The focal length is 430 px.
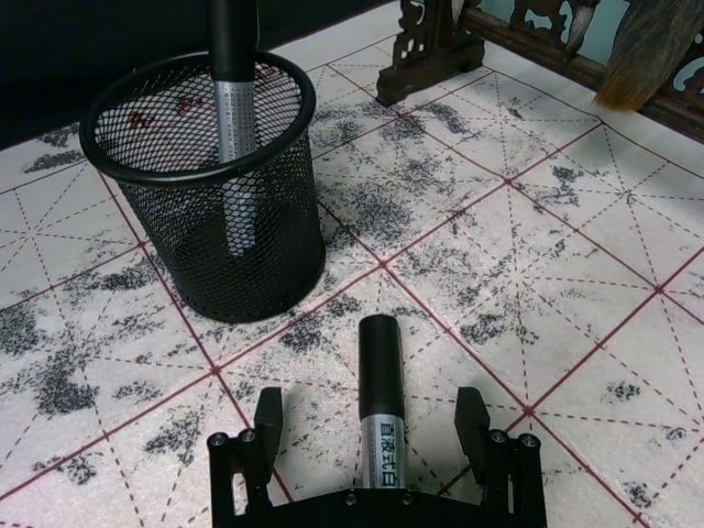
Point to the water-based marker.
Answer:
(380, 369)

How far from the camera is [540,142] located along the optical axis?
0.29 metres

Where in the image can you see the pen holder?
(210, 248)

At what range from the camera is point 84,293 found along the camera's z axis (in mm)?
230

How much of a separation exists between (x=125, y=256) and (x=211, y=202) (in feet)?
0.40

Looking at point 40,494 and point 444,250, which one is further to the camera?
point 444,250

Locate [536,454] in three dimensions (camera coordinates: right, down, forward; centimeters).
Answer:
(5.6, 5.7, 12.9)

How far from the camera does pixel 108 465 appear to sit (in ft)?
0.58

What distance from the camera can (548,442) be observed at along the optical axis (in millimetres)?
177

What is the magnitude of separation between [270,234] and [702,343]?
205 mm

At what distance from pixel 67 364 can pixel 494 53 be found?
382 millimetres

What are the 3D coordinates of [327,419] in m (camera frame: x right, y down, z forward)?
(-0.009, 0.067, 0.187)

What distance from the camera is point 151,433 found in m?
0.18

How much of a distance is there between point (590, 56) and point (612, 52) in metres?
0.05

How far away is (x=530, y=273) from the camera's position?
22.9cm

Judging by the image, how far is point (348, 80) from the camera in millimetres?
352

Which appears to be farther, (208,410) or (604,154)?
(604,154)

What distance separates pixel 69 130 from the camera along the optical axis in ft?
1.06
